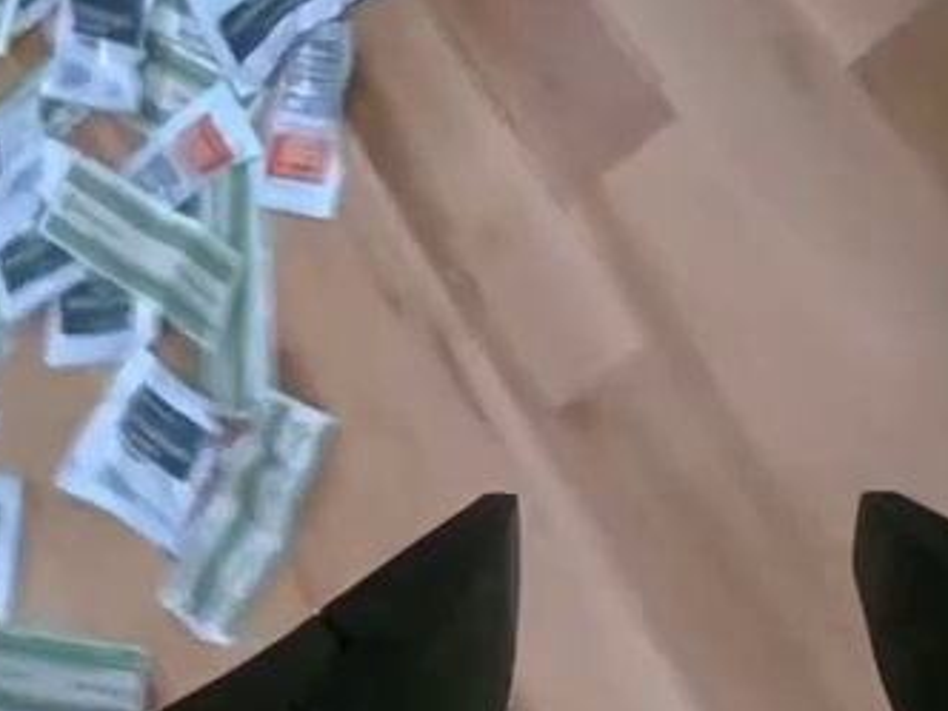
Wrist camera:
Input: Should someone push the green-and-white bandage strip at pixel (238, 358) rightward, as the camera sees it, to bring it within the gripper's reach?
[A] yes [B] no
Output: A
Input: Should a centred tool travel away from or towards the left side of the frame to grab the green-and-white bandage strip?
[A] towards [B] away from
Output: A
